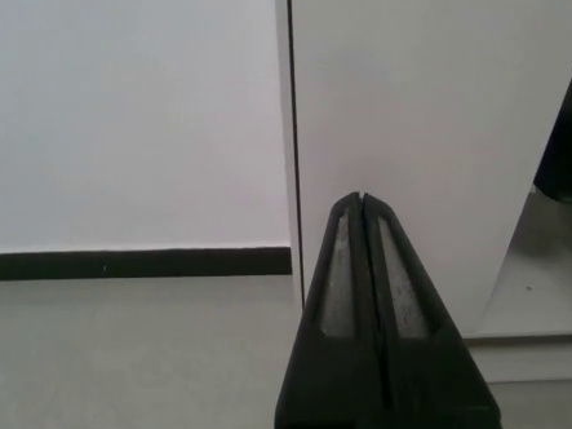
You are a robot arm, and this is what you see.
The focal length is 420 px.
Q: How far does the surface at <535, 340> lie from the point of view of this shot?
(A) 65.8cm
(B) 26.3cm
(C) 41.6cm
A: A
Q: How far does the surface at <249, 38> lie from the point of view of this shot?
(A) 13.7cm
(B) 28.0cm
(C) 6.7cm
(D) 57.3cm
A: D
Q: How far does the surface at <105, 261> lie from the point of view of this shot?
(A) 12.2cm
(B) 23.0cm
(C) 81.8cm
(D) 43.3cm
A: C
